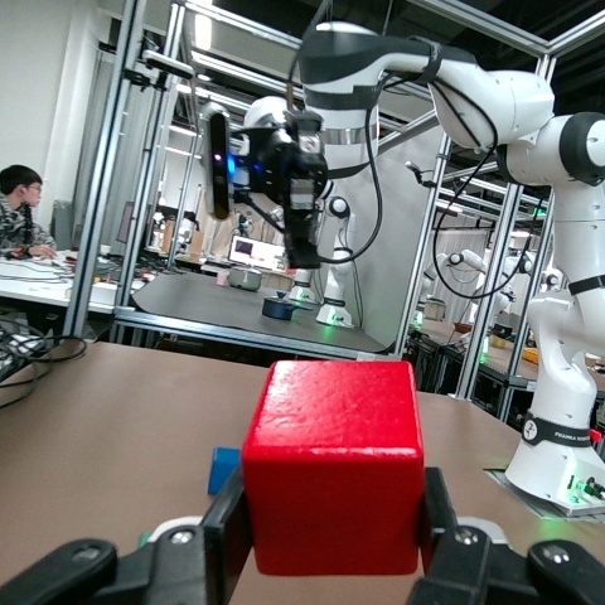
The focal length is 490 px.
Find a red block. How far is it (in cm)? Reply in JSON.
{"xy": [333, 454], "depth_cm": 12.9}
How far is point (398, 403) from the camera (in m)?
0.15
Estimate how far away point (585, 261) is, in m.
0.84
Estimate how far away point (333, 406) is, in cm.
14.5
